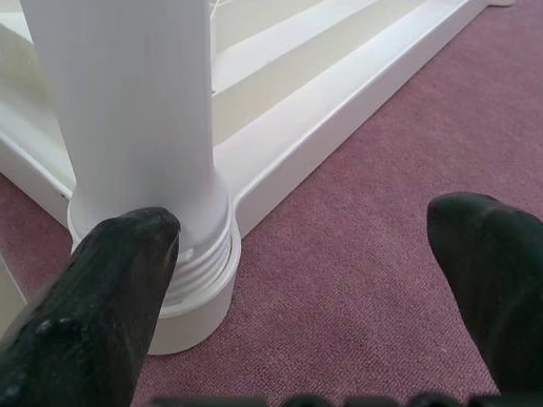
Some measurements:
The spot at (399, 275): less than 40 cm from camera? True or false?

true

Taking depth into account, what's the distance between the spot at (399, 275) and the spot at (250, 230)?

6 cm

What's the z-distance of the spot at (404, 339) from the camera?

15 cm

